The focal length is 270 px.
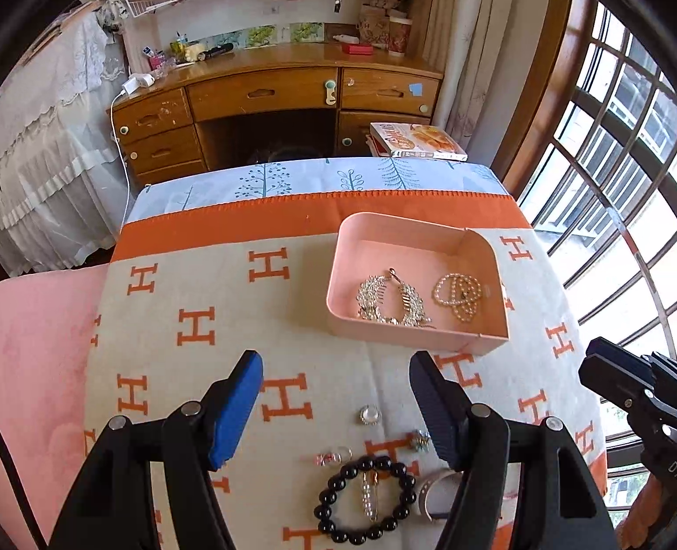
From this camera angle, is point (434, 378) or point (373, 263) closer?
point (434, 378)

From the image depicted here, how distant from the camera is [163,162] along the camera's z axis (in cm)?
83.4

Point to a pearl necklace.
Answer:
[460, 297]

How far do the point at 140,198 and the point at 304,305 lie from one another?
1.203 ft

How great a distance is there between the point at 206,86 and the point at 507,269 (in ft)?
3.093

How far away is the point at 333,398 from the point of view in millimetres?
230

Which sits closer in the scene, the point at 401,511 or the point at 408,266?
the point at 401,511

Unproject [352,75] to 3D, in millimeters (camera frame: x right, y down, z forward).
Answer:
(48, -629, 684)

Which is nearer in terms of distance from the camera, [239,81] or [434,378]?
[434,378]

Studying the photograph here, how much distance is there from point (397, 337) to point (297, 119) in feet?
3.098

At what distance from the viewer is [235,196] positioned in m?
0.370

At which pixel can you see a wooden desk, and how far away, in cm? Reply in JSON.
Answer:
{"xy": [268, 98], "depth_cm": 72.5}

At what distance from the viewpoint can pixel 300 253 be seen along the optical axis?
316 mm

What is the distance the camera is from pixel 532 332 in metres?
0.271

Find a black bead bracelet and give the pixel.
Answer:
(365, 499)

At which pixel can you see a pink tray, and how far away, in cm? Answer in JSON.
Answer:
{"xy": [379, 228], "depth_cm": 30.9}

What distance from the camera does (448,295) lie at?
290 mm

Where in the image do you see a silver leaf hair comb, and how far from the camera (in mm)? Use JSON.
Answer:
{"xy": [392, 299], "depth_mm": 278}

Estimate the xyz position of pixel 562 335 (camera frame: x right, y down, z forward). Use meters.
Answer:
(0.308, 0.078, 0.269)

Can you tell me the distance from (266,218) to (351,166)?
0.565 feet

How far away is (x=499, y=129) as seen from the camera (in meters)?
0.680

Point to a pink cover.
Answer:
(35, 363)

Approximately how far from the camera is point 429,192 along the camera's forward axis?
15.25 inches
